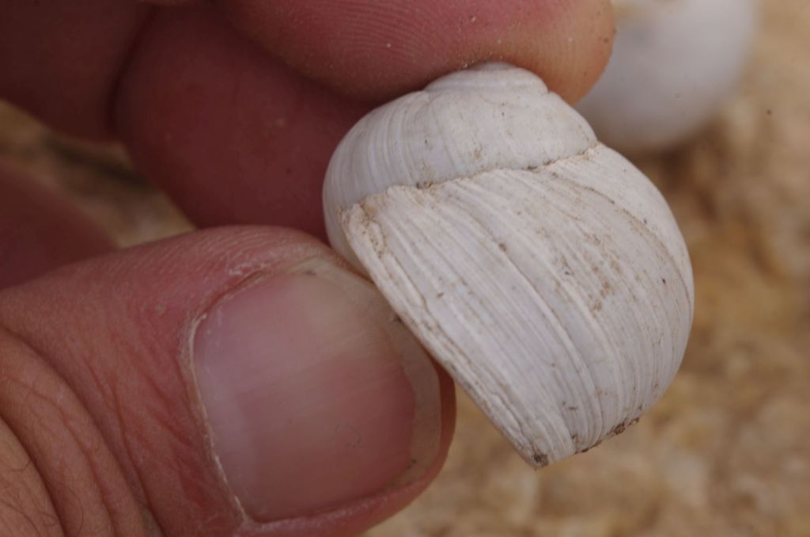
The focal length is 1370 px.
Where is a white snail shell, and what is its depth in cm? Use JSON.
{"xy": [518, 255], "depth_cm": 8.1}
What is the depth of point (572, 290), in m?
0.081
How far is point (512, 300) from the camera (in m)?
0.080
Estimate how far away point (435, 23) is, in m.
0.094
